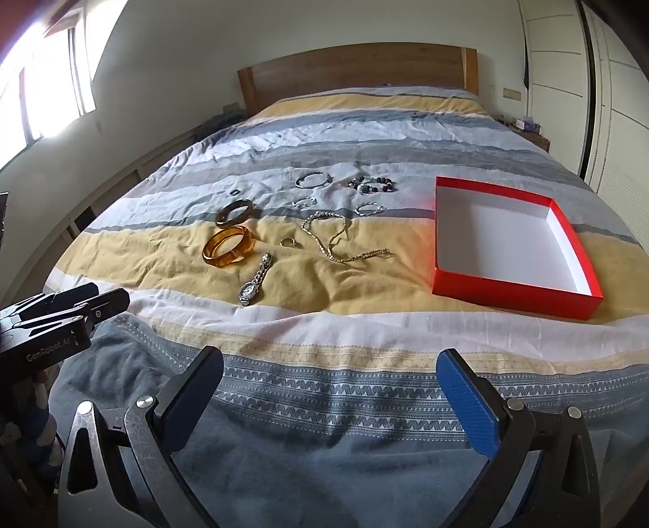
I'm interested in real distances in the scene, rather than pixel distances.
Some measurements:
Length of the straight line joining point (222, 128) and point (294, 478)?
Roughly 218.8 centimeters

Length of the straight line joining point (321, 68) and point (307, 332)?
Roughly 198.8 centimeters

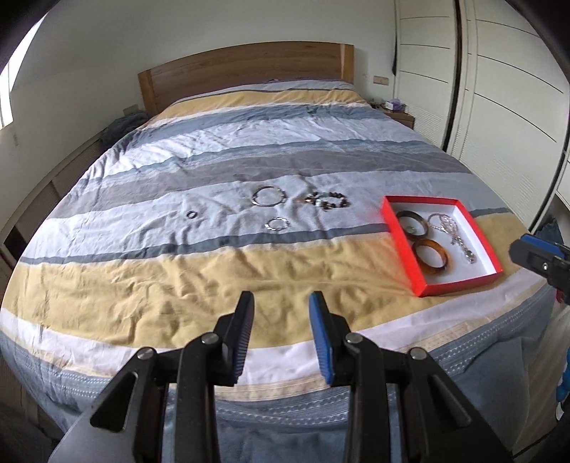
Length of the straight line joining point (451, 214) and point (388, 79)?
Roughly 199.8 centimeters

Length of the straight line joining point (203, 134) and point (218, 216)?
Roughly 62.8 centimeters

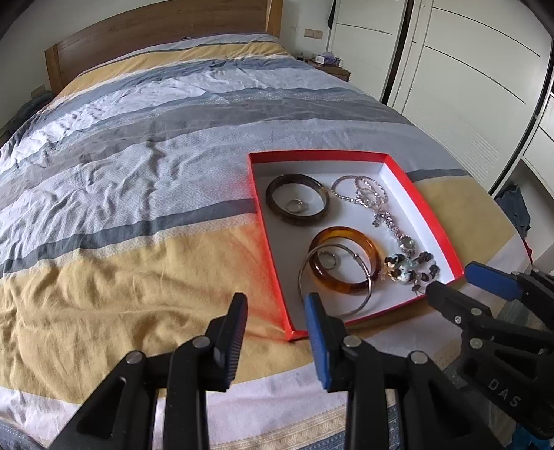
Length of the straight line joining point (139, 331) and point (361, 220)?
Roughly 26.1 centimeters

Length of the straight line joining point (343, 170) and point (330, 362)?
Roughly 28.2 centimeters

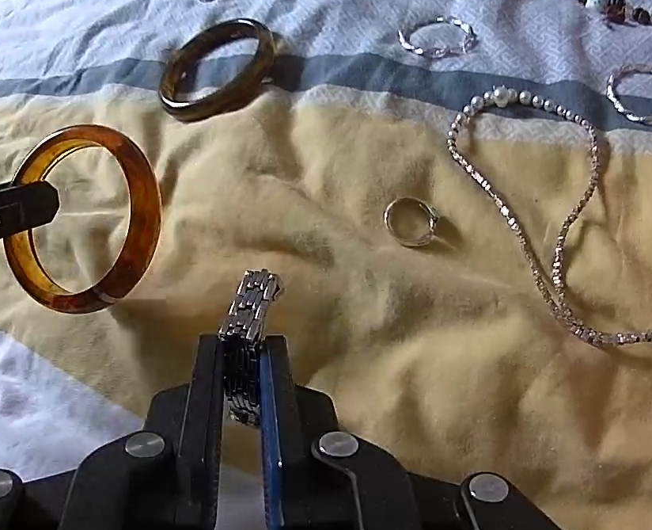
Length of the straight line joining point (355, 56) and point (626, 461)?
Roughly 21.3 centimeters

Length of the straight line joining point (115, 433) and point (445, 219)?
Roughly 14.8 centimeters

